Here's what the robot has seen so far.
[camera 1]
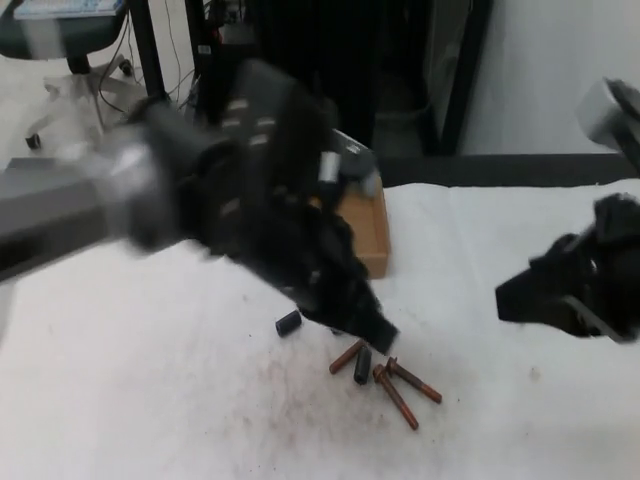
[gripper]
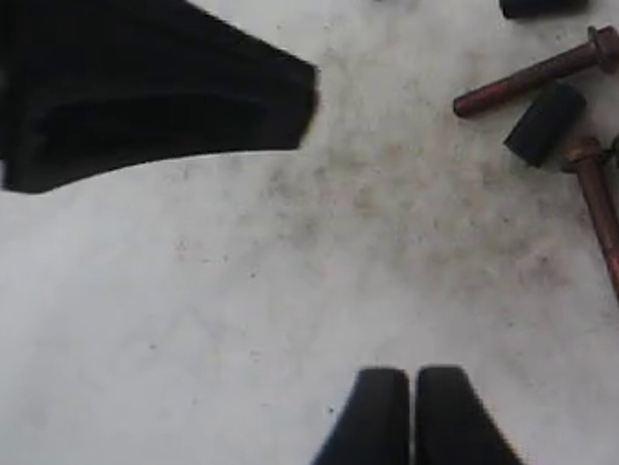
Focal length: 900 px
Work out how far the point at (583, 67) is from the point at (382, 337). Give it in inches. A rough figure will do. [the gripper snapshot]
5 inches.
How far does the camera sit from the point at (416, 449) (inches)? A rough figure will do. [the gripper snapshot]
4 inches.
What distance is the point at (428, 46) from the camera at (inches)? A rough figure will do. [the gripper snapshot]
16 inches.
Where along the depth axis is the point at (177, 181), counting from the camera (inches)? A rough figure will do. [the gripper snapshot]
18 inches.
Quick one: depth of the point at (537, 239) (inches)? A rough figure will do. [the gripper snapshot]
14 inches.
